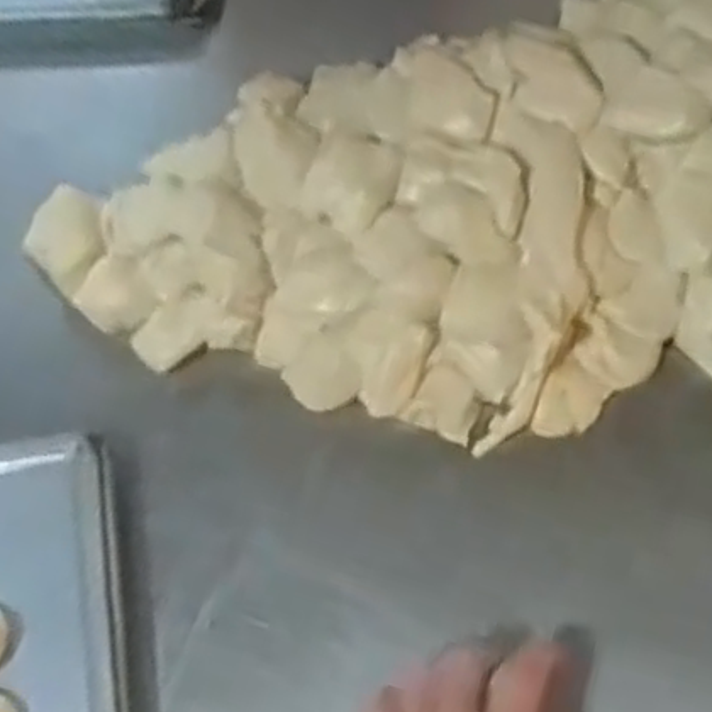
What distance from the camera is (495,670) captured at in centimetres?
50.0

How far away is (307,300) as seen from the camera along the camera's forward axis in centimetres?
59.9

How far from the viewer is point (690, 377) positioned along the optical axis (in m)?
0.572

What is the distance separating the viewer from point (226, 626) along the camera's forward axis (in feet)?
1.871

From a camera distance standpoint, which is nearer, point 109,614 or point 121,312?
point 109,614

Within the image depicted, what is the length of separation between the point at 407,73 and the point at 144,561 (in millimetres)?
306

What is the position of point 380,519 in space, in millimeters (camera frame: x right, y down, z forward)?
(14, 89, 591)

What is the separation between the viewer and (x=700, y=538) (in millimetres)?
560

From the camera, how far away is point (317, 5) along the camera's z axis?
72.5 centimetres

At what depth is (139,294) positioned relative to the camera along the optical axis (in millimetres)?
635

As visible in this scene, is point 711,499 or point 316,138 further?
point 316,138

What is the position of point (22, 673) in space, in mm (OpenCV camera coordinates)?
(-161, 156, 549)

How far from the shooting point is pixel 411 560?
1.909ft

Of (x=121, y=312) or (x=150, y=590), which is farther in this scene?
(x=121, y=312)

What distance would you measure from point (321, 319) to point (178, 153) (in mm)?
135

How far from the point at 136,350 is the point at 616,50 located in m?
0.316

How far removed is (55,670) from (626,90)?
0.426m

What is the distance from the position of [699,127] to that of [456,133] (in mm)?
131

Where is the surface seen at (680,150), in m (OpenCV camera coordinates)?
(0.174, -0.111, 0.579)

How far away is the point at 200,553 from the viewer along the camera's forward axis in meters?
0.588

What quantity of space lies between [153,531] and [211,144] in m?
0.221
